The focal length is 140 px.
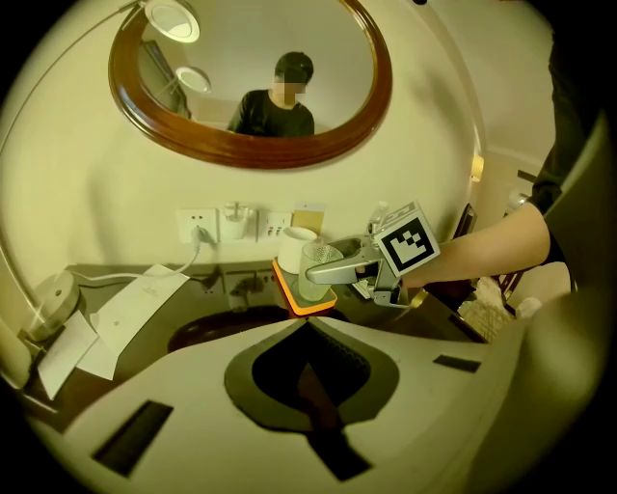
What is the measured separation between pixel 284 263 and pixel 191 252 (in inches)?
9.50

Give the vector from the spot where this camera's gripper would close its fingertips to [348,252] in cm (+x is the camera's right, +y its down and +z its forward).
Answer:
(7.8, -4.0, 16.5)

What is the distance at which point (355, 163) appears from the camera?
40.4cm

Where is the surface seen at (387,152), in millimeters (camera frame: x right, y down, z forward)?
(301, -335, 434)

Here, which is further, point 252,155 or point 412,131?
point 412,131

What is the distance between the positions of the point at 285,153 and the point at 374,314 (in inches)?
16.16

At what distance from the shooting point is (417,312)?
0.305 metres

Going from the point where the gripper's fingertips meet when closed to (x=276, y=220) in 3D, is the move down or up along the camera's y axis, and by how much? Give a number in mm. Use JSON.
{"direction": "up", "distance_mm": 119}

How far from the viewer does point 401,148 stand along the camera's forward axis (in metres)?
0.452

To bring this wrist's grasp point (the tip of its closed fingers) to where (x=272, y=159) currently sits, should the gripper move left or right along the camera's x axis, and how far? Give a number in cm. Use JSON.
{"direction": "left", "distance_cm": 7.7}

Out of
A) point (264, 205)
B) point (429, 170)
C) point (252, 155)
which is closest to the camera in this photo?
point (252, 155)

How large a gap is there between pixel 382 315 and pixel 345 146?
0.434 meters

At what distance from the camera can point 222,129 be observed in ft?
0.744

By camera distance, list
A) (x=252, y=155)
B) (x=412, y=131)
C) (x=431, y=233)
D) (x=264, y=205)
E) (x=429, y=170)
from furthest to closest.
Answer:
(x=429, y=170) > (x=412, y=131) > (x=264, y=205) > (x=252, y=155) > (x=431, y=233)

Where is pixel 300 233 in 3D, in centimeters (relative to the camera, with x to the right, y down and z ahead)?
(-0.9, -3.2, 37.1)

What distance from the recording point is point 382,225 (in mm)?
180

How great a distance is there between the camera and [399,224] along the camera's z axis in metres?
0.150

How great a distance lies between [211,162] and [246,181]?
88 millimetres

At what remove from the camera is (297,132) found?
28.9 cm

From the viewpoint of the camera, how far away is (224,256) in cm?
35.9

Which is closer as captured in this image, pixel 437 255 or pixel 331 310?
pixel 437 255

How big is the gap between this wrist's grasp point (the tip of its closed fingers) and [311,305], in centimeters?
16.9

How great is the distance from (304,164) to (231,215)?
204mm

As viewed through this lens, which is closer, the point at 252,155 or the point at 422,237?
the point at 422,237

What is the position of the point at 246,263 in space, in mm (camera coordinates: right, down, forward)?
(-157, 51, 381)

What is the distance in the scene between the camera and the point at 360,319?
272 millimetres

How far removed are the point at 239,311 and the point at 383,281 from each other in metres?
0.245
